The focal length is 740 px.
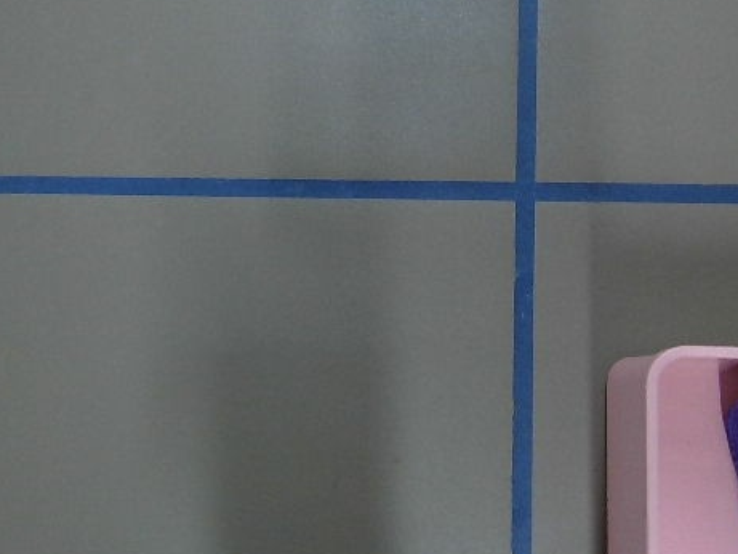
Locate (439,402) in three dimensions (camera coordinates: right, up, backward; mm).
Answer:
(36, -64, -381)

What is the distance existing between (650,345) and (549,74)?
149 mm

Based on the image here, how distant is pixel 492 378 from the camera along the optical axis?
0.380 metres

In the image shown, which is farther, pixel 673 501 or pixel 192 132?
pixel 192 132

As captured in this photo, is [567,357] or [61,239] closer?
[567,357]

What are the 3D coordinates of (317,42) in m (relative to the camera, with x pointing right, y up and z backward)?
(-0.028, 0.127, -0.397)

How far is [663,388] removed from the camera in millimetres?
369

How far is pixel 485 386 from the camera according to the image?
14.95 inches

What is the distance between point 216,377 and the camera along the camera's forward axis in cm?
39.2

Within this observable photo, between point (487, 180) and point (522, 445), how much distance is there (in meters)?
0.137

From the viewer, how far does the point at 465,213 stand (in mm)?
385

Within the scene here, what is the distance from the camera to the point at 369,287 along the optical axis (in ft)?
1.271

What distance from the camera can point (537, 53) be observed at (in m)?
0.386

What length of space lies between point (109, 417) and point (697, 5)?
1.236ft

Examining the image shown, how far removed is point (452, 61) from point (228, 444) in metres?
0.233

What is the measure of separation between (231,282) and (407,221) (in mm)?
99

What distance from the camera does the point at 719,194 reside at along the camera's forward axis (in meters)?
0.374

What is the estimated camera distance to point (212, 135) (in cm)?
39.9

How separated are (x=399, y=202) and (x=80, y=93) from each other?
187 millimetres

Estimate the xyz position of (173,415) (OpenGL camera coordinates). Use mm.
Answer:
(-102, -73, -393)
